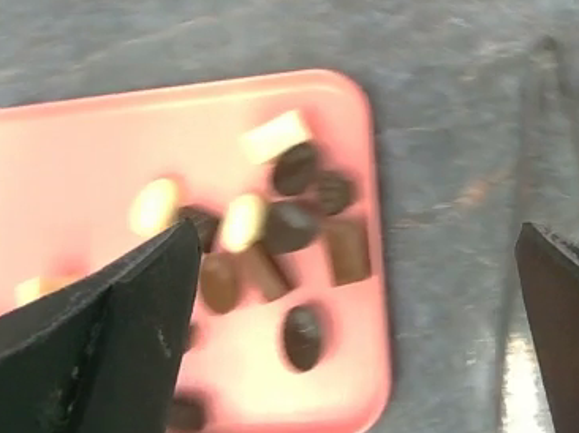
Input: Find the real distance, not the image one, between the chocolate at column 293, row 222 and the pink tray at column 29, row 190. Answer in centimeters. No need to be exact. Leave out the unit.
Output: 19
